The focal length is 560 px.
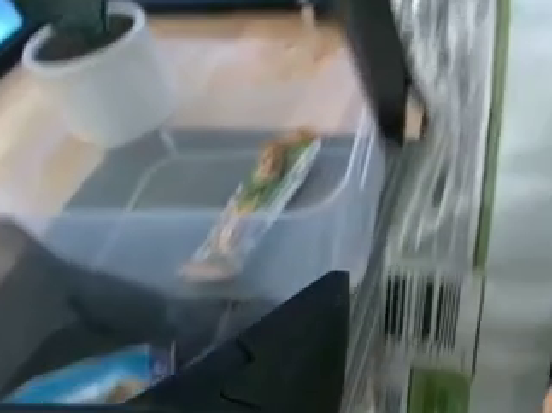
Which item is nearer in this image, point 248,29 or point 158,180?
point 158,180

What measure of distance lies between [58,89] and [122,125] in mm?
49

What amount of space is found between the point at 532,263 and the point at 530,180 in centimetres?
1.4

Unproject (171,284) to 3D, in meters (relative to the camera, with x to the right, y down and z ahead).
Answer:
(-0.052, 0.040, 0.302)

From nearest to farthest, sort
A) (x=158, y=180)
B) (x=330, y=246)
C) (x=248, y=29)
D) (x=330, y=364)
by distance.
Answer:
(x=330, y=364), (x=330, y=246), (x=158, y=180), (x=248, y=29)

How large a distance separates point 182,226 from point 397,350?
0.20 meters

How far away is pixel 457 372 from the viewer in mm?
87

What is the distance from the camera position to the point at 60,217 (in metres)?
0.29

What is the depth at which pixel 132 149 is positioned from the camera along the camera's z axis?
1.497 feet

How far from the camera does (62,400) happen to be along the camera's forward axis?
274 millimetres

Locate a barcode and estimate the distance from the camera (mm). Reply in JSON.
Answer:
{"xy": [424, 309], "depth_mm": 87}

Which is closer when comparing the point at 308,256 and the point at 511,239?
the point at 511,239

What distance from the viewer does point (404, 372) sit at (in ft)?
0.30

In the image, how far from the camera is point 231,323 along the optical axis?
31.3cm

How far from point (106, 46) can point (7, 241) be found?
19.4cm

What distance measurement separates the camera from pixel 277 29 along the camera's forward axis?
0.54 m

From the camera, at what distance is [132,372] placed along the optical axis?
27.5cm

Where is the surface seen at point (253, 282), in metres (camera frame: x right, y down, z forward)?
(-0.010, 0.040, 0.302)
